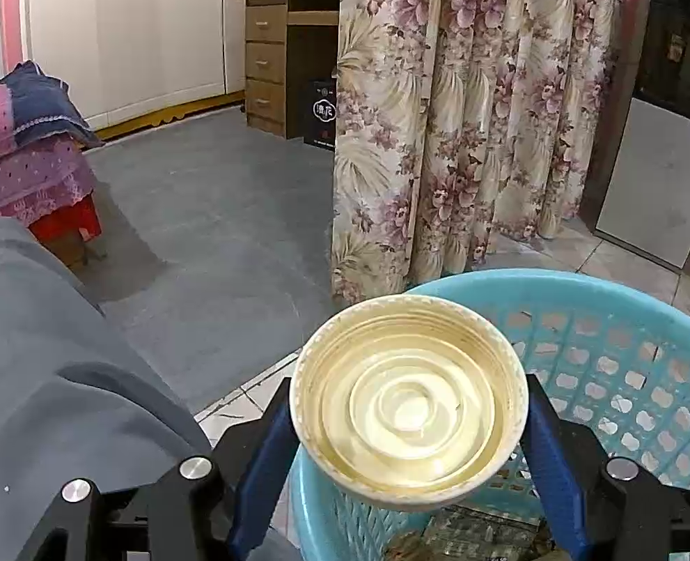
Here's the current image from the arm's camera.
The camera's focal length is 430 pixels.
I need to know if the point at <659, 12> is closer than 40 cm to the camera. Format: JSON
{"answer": false}

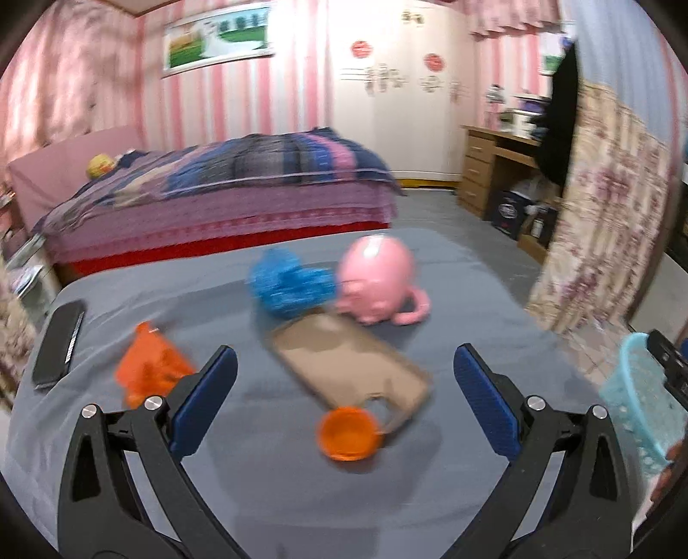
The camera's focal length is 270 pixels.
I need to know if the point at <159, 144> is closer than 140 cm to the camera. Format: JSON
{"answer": false}

